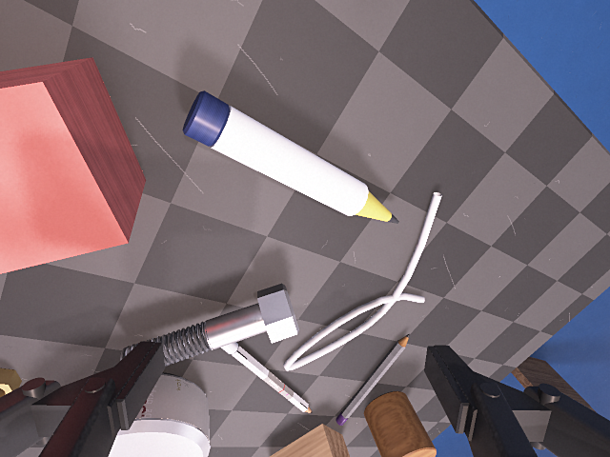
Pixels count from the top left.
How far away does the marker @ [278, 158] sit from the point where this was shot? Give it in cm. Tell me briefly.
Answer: From the viewpoint of this photo, the marker @ [278, 158] is 12.8 cm away.
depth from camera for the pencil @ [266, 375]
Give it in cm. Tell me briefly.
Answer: The pencil @ [266, 375] appears at a camera distance of 21.6 cm.
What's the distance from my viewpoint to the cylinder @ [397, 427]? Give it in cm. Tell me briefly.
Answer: Relative to the camera, the cylinder @ [397, 427] sits at a depth of 26.4 cm.
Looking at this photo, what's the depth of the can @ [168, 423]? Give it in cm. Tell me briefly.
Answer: The distance between the lens and the can @ [168, 423] is 17.4 cm.
